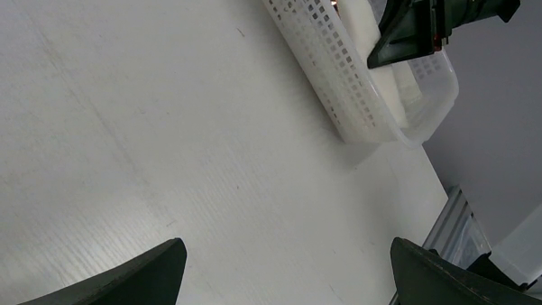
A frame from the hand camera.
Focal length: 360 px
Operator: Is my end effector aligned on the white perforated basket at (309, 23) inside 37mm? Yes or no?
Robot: no
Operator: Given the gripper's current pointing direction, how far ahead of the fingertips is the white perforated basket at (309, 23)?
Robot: ~349mm
